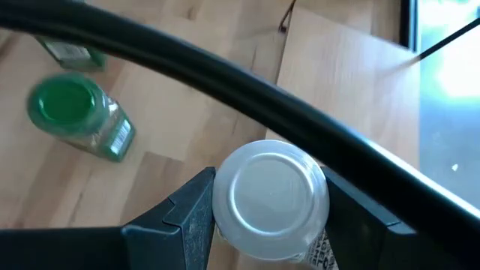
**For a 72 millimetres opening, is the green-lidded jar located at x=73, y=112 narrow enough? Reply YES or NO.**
YES.

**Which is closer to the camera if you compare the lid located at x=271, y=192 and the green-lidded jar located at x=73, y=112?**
The lid.

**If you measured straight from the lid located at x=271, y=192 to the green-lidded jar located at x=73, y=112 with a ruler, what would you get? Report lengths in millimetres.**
146 millimetres.

